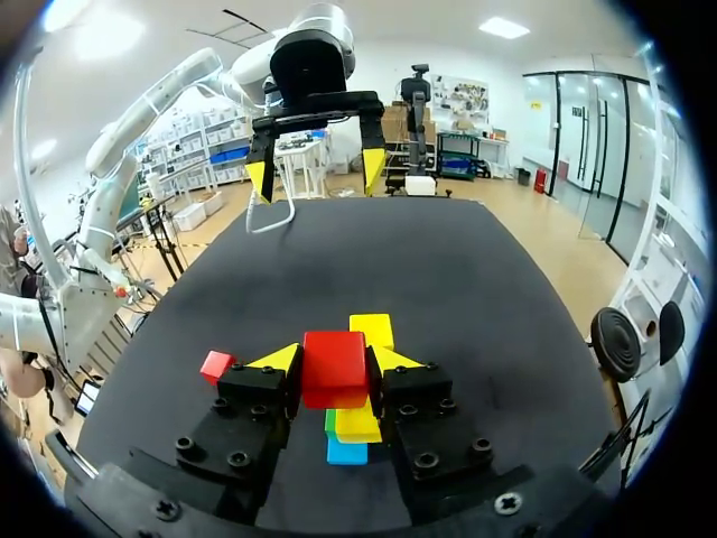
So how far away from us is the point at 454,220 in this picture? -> 487 mm.
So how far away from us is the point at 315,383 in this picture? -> 87 mm.
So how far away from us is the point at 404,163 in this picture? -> 3377 mm.
